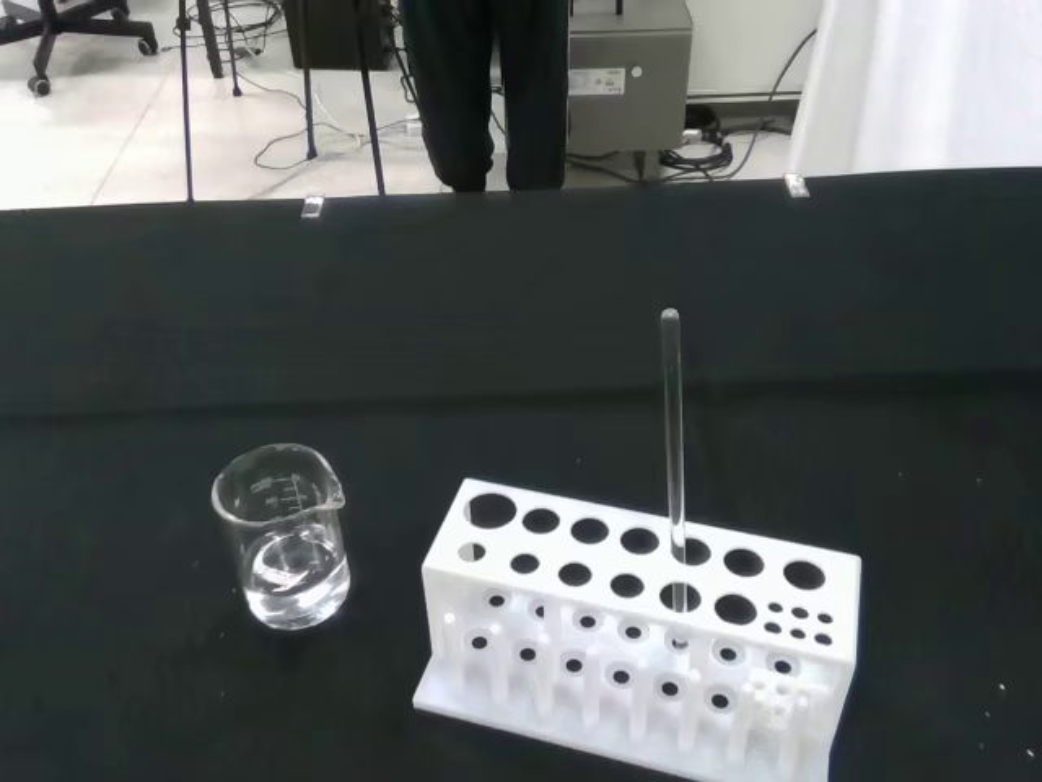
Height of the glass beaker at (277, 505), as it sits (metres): 0.096
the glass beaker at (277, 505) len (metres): 0.113
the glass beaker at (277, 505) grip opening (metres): 0.061
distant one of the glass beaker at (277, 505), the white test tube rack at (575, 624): glass beaker
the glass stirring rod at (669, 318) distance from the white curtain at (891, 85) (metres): 1.485
